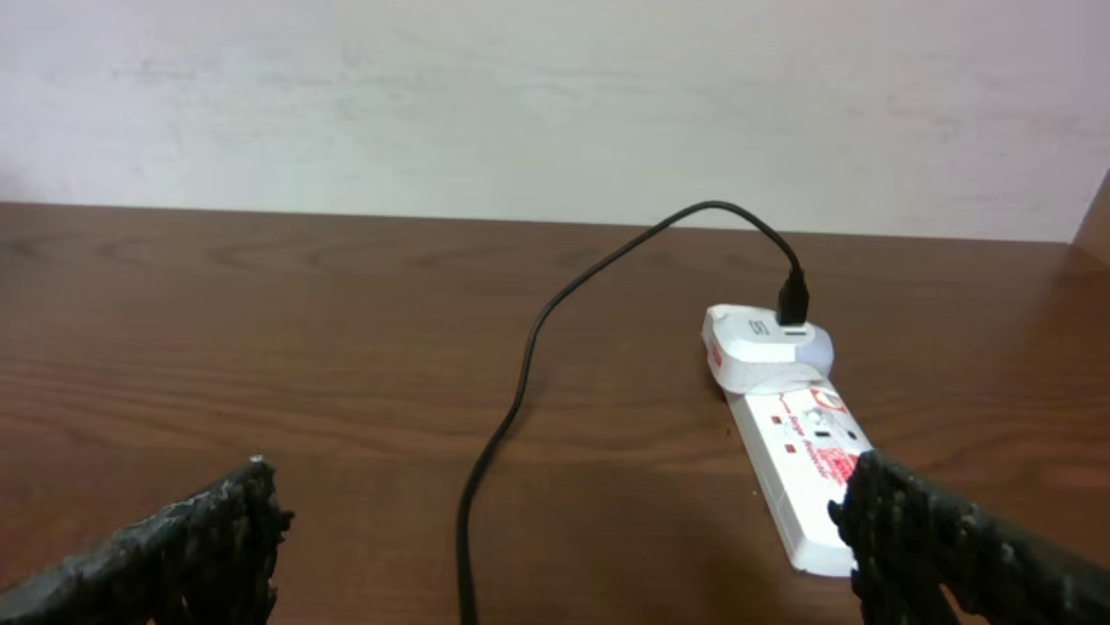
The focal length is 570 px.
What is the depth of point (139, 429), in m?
0.33
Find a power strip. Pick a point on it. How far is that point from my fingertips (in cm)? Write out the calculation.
Where the fingertips would meet: at (548, 516), depth ≈ 9.5 cm
Power strip: at (803, 436), depth ≈ 30.2 cm
Ahead = object depth - fingertip depth = 30.2 - 9.5 = 20.7 cm
Right of the fingertips ≈ 13.7 cm
Down from the fingertips ≈ 3.3 cm
Straight-line distance = sqrt(ahead^2 + right^2 + down^2) = sqrt(20.7^2 + 13.7^2 + 3.3^2) = 25.0 cm
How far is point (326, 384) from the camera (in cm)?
37.2
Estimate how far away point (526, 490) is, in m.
0.30
